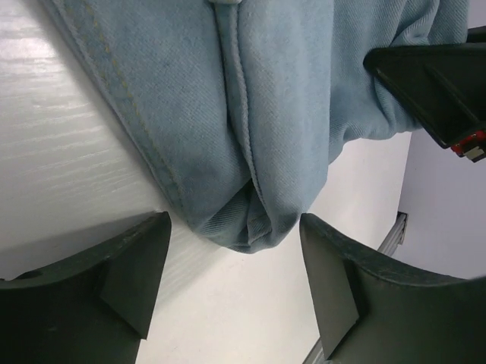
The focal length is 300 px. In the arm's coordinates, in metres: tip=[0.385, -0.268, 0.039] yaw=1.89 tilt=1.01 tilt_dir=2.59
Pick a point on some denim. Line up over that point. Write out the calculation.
Denim: pixel (250, 220)
Going straight down, the gripper lands at: (228, 213)
Offset right in the picture ≈ 0.010 m
Offset up in the picture ≈ -0.007 m
Picture right, in the arm's axes = (cos(yaw), sin(yaw)) = (cos(1.89), sin(1.89)) = (-0.314, 0.949)
Picture up, in the arm's axes = (-sin(yaw), cos(yaw)) = (-0.949, -0.314)
Move = offset right × picture right + offset up × picture up = 0.010 × (-0.314, 0.949) + (-0.007) × (-0.949, -0.314) = (0.004, 0.012) m
Goal = tip + move = (0.385, -0.268) + (0.004, 0.012) = (0.389, -0.256) m
Length of the move = √(0.004² + 0.012²) = 0.013 m
Already lined up (within 0.02 m)? 0.013 < 0.02, so yes
